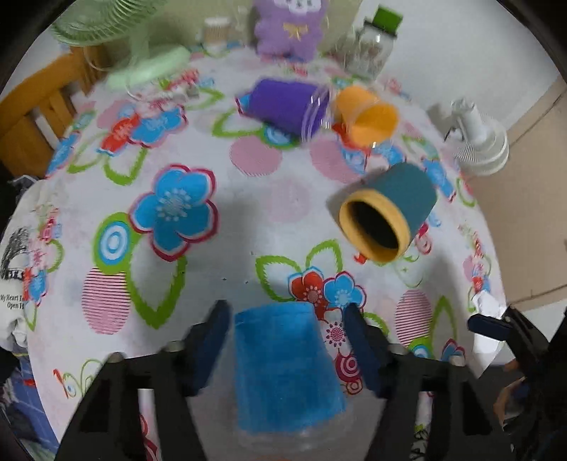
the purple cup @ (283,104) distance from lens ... 0.18 meters.
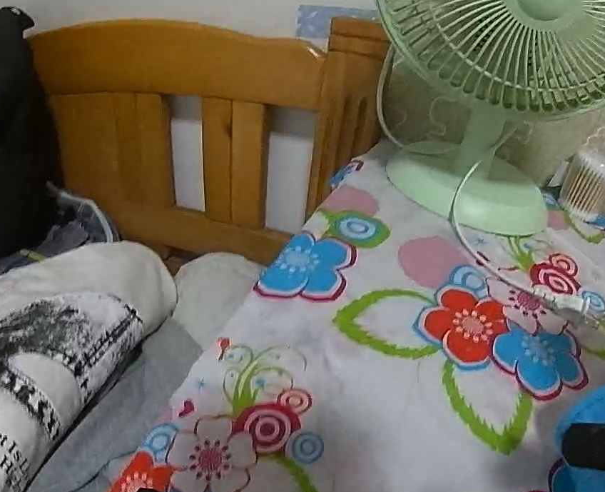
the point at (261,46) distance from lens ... 0.49 meters.
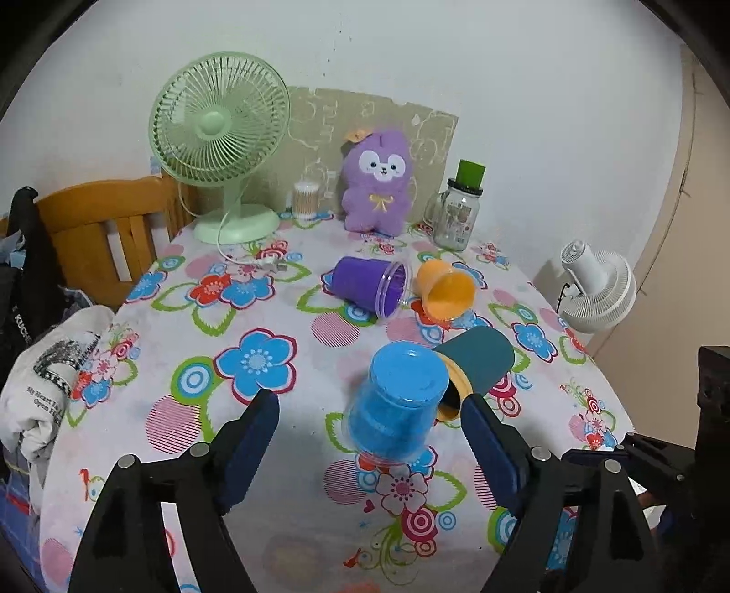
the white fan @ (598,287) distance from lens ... 0.62 meters.
